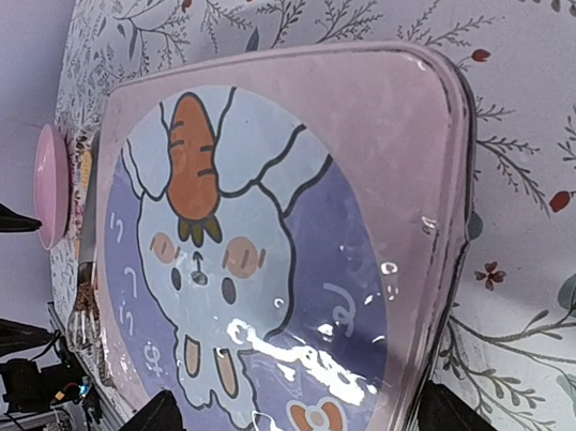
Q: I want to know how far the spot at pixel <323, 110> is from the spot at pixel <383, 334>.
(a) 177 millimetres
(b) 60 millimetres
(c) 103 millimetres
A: b
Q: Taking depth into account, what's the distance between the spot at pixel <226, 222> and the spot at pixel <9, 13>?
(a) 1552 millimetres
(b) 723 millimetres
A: b
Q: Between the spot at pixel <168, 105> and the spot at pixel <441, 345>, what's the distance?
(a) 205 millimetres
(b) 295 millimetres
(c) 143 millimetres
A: c
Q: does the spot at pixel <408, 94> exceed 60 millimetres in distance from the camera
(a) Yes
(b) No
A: a
